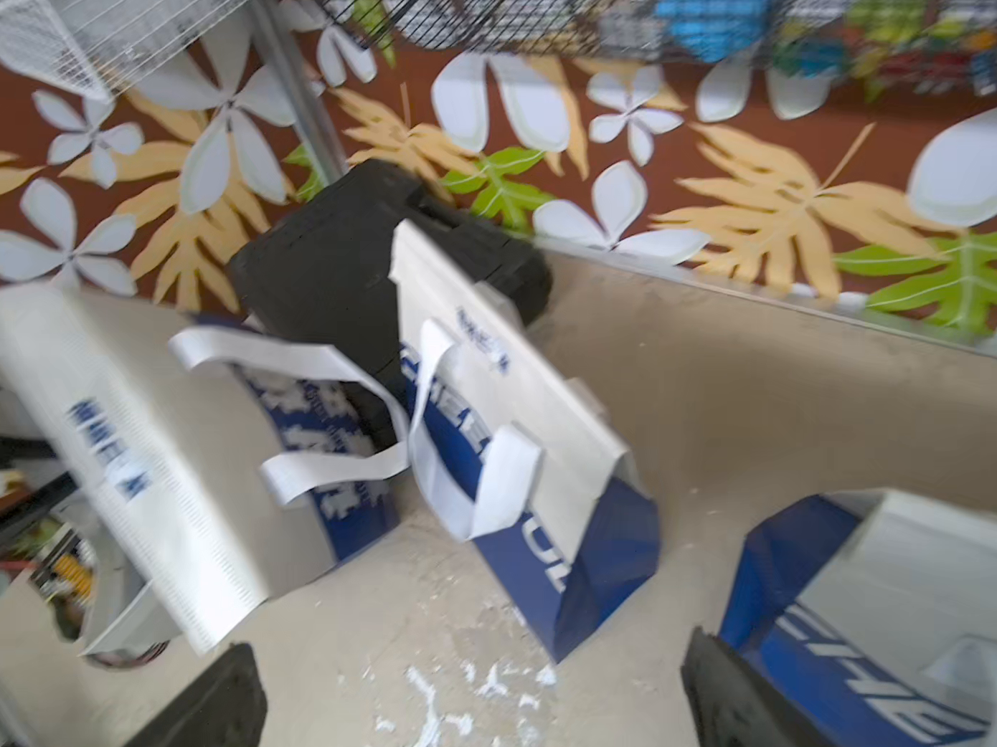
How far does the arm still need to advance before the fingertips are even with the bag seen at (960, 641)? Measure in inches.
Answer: 2.3 in
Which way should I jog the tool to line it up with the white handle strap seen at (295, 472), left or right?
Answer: Left
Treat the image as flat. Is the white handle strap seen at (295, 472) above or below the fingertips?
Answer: Above
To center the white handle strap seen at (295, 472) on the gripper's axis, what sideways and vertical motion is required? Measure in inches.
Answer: 4.3 in to the left, 3.3 in down
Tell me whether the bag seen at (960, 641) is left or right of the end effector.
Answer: Right
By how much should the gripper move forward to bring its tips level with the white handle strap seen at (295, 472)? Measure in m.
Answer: 0.180 m
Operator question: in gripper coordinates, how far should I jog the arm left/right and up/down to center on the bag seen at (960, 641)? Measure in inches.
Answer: 7.0 in to the right, 2.6 in down
